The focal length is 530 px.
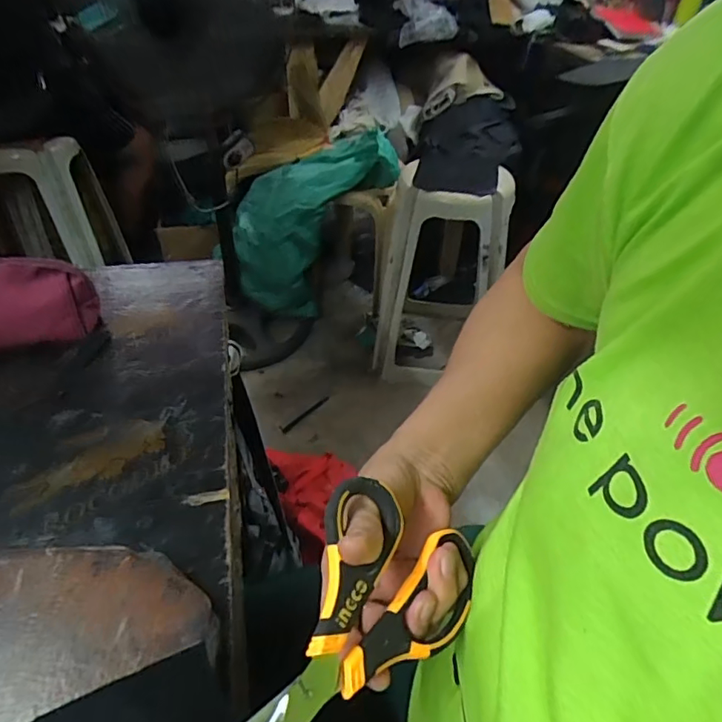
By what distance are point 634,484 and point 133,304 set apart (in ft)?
1.625

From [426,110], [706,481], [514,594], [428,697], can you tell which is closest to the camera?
[706,481]

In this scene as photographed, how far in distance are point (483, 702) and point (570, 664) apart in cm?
7.0

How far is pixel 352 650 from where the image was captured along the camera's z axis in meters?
0.256

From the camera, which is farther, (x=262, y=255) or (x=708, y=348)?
(x=262, y=255)

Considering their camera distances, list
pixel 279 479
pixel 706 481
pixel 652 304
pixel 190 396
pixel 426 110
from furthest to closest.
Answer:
pixel 426 110 → pixel 279 479 → pixel 190 396 → pixel 652 304 → pixel 706 481

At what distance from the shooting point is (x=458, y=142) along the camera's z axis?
1500mm

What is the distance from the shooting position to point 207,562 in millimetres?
334

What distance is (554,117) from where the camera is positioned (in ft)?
5.188

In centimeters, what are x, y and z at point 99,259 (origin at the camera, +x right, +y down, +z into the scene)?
(-85.6, -33.1, 173.6)

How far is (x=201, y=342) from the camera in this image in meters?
0.503

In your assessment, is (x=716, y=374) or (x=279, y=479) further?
(x=279, y=479)

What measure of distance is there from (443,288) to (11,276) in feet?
4.901

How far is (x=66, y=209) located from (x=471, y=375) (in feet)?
5.266

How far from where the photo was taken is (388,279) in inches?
53.70

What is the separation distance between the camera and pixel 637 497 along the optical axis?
0.621 feet

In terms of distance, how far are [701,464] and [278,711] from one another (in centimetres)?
19.6

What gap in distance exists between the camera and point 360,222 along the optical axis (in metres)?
1.930

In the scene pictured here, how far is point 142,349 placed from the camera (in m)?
0.489

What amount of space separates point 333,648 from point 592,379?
0.561 feet

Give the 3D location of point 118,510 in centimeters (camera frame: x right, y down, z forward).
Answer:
(-16.5, 10.2, 36.1)

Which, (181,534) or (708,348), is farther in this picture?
(181,534)

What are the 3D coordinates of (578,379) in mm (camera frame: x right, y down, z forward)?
(98, 9, 239)
